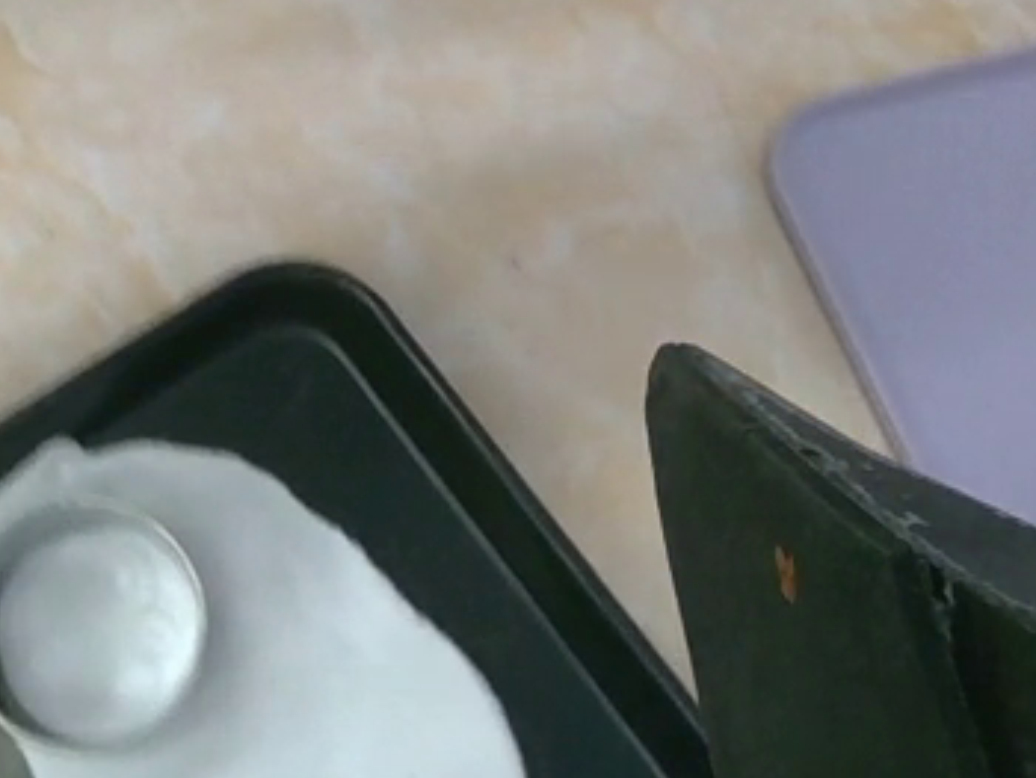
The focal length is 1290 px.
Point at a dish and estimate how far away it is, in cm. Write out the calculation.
Pixel: (93, 631)
Edges: (76, 498), (76, 749)
Size in the image = 749 - 498 = 251 px
True size ≈ 7.4 cm
Depth = focal length * true size / size in the image = 1290 * 7.4 / 251 = 38.0 cm
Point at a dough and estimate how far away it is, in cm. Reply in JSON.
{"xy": [344, 741], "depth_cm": 38.0}
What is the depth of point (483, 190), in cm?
47.5
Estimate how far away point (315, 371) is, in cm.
43.6
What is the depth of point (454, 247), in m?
0.46
